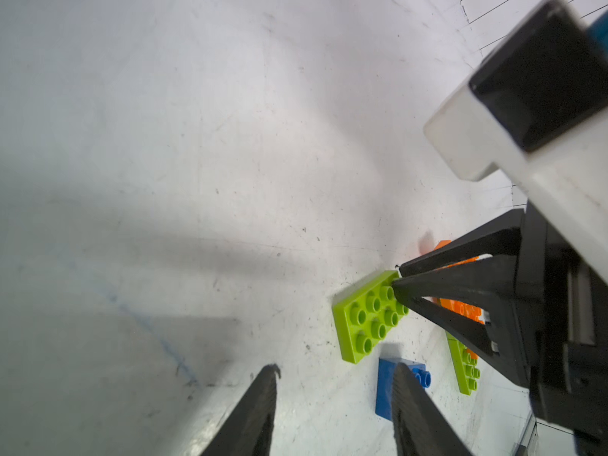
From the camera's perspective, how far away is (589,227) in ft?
0.242

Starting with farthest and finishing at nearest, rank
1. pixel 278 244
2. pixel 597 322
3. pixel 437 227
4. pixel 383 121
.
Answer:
pixel 437 227
pixel 383 121
pixel 278 244
pixel 597 322

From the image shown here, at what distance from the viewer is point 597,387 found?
2.78 inches

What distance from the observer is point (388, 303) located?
16.9cm

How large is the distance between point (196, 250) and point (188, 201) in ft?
0.057

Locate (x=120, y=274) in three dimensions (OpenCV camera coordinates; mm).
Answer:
(-57, 14, 84)

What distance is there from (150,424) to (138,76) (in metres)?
0.108

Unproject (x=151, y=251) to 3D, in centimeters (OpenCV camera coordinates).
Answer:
(-5.1, 0.7, 9.0)

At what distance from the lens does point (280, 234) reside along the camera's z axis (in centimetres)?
12.7

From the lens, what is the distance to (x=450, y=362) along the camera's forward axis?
0.841 ft

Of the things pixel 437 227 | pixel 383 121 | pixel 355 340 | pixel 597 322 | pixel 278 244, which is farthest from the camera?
pixel 437 227

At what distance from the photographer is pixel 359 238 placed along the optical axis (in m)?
0.170

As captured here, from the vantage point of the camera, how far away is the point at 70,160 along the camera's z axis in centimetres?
7.9

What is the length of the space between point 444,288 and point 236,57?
5.78 inches

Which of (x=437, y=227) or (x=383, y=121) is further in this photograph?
(x=437, y=227)

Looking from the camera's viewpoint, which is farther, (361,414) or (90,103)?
(361,414)

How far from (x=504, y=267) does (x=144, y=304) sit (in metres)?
0.142

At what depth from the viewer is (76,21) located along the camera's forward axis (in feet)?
0.272

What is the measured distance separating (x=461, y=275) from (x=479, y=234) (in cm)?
3.0

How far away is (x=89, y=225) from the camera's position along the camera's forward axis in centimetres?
8.0

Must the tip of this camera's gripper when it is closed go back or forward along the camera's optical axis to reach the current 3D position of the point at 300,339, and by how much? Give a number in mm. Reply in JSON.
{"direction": "forward", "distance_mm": 34}

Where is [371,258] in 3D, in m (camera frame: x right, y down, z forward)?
(0.048, 0.020, 0.178)

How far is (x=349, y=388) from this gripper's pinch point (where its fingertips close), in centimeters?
7.0

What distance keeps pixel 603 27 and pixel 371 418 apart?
0.196 meters

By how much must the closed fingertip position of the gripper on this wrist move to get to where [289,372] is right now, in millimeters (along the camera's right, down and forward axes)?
(-13, 14, 28)

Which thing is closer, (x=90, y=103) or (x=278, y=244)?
(x=90, y=103)

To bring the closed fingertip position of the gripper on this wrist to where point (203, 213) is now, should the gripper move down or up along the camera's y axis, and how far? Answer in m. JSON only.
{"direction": "up", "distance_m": 0.056}
